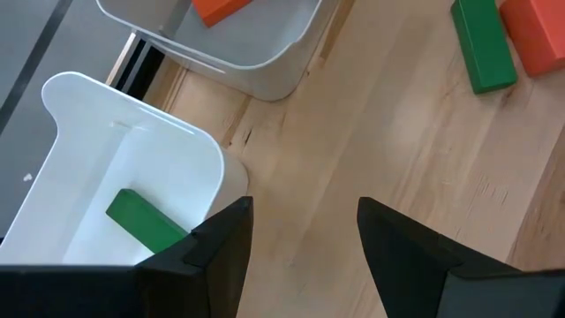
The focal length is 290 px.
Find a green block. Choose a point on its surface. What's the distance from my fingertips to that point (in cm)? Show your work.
Where the fingertips would meet: at (310, 211), depth ≈ 11.0 cm
Green block: at (145, 224), depth ≈ 22.6 cm
Forward = object depth - fingertip depth = 22.6 - 11.0 = 11.6 cm
Right of the fingertips ≈ -12.1 cm
Down from the fingertips ≈ 3.1 cm
Total distance = √(forward² + right² + down²) = √(11.6² + (-12.1)² + 3.1²) = 17.0 cm
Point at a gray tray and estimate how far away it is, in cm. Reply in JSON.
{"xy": [256, 53], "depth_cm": 24.3}
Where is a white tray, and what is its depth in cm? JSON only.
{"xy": [159, 159], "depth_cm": 24.4}
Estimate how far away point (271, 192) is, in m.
0.225
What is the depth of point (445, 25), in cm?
22.1
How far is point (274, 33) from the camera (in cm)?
24.2
